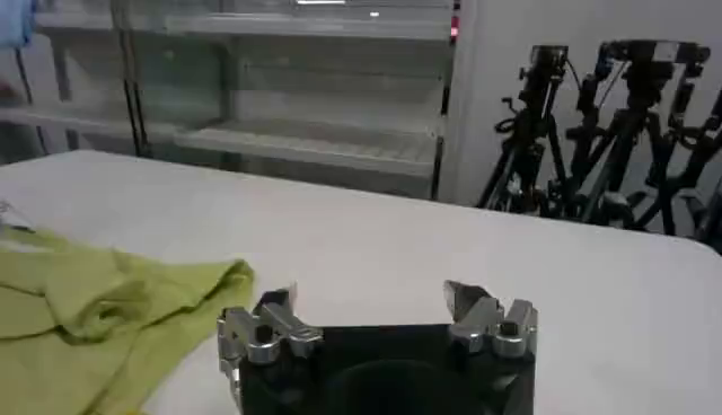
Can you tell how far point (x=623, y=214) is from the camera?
43.9 inches from the camera.

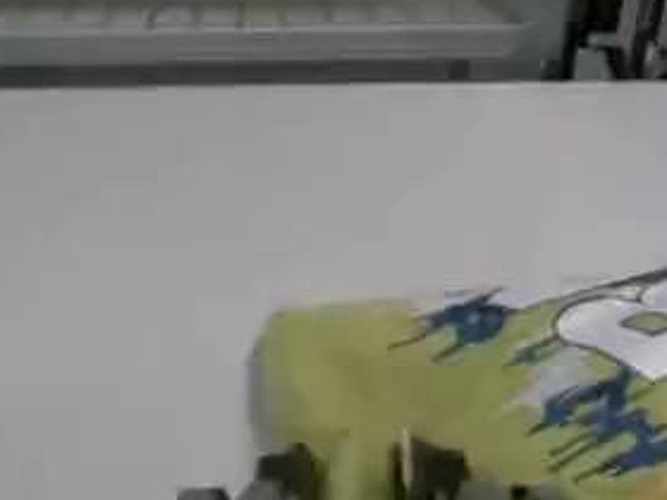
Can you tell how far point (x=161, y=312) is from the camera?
10.9 inches from the camera.

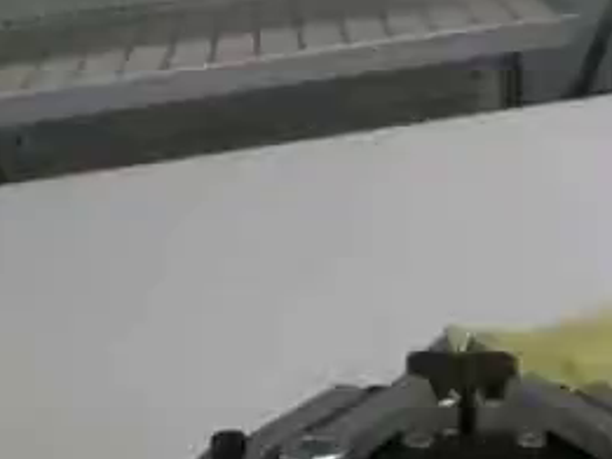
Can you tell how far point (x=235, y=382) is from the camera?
13.0 inches from the camera.

